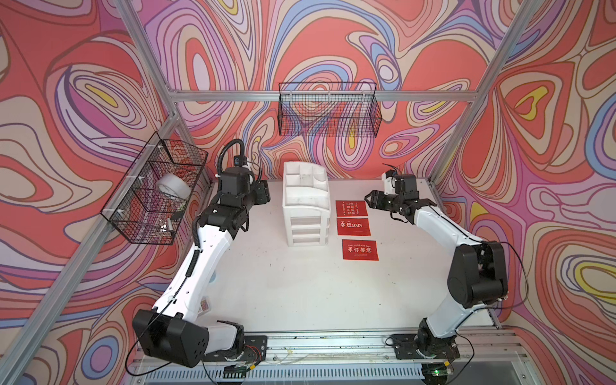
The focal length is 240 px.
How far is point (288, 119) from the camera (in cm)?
102.2
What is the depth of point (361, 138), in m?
1.10
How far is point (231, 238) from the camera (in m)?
0.52
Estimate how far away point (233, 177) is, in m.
0.53
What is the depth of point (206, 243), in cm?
47.6
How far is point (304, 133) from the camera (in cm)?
107.3
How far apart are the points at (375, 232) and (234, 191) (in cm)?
68.3
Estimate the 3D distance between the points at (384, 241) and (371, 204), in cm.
23.8
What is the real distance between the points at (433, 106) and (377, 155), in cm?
30.7
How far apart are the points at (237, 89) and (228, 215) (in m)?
0.62
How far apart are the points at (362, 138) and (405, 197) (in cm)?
47.8
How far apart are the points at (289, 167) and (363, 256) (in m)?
0.47
